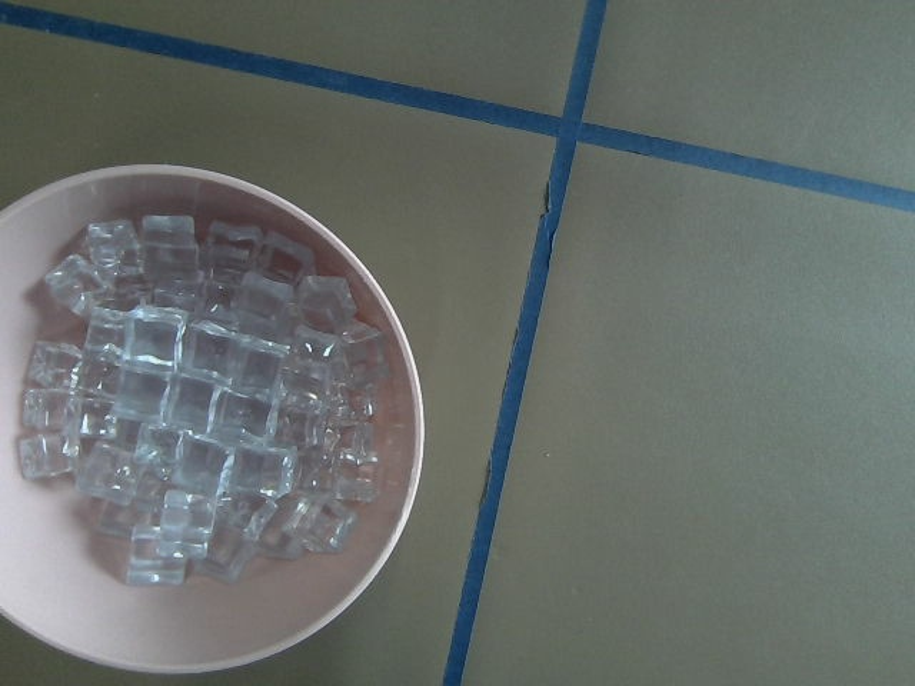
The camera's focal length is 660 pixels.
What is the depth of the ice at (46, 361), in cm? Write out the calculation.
Actual size ≈ 2.1 cm
Opposite edges: (31, 357), (74, 370)
Apparent size = sqrt((74 - 31)^2 + (370 - 357)^2) = 45 px
Depth = focal length * actual size / apparent size = 660 * 2.1 / 45 = 30.8 cm
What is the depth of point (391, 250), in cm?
34.5
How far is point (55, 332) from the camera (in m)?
0.307
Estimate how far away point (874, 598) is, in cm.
37.2
